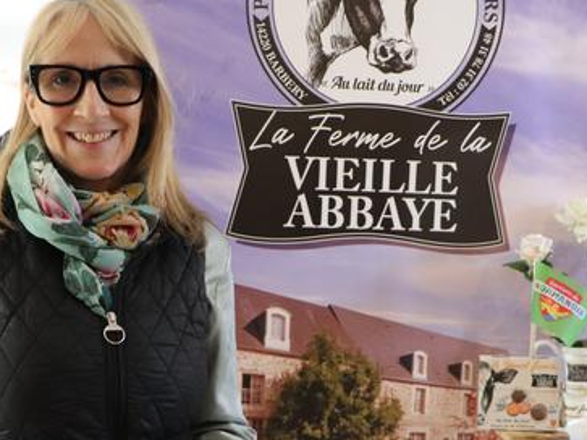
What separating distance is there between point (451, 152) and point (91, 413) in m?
1.25

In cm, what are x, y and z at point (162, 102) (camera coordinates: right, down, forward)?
(-19, -17, 129)

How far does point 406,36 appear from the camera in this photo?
2.11 meters

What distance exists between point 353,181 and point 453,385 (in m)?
0.57

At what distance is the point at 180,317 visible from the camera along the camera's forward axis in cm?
123

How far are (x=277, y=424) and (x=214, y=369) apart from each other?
0.85 metres

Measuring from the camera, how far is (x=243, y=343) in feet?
6.93

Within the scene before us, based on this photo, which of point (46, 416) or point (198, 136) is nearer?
point (46, 416)

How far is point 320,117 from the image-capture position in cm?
210

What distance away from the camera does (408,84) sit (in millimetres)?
2121

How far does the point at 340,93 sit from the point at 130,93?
3.09 ft

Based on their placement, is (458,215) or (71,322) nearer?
(71,322)

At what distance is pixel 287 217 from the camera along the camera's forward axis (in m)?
2.10

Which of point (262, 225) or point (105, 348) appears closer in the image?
point (105, 348)

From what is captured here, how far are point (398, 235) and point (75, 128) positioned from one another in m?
1.08

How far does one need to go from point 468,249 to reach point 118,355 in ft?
3.93

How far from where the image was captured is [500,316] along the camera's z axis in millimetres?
2187

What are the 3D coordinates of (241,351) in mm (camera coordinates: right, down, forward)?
(-125, 317, 2116)

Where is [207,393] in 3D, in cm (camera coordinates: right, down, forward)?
(-13, 26, 132)

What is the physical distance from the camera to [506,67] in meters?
2.14

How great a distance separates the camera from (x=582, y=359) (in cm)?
194
